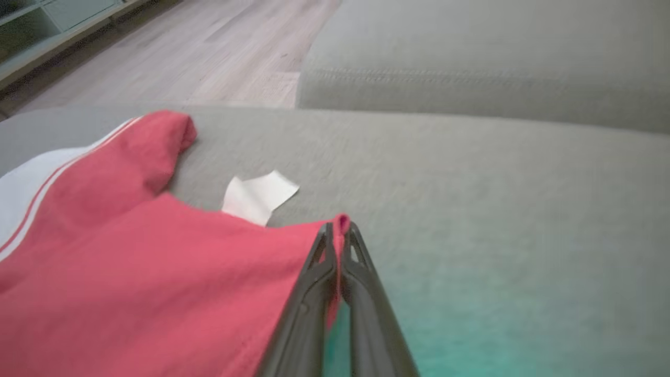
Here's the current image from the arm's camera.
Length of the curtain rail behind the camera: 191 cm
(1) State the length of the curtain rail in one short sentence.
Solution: The curtain rail is 191 cm long.
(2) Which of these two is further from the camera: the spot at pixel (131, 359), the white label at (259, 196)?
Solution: the white label at (259, 196)
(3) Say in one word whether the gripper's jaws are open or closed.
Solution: Closed
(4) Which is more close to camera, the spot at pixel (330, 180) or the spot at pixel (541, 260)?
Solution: the spot at pixel (541, 260)
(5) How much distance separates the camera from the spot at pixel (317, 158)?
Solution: 16.8 centimeters
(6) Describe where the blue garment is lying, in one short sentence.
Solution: The garment is red and white rather than blue, and it's lying on the grey sofa at the left.
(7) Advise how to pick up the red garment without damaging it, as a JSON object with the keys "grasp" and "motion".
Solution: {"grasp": "pinch a fold of the fabric firmly but gently", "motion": "lift slowly straight up so that the cloth doesn't snag or stretch"}
